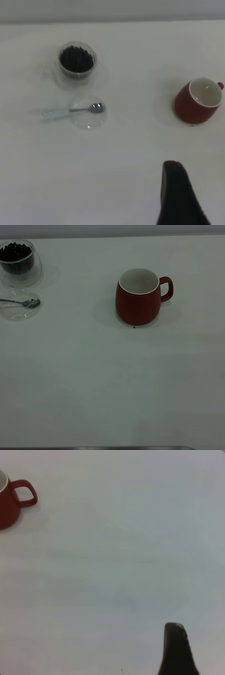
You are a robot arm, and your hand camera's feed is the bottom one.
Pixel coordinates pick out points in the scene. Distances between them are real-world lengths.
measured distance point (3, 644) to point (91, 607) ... 6 inches
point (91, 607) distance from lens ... 19 inches
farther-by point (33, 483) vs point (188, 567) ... 3 inches
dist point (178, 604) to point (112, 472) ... 13 inches
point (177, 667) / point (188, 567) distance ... 18 inches
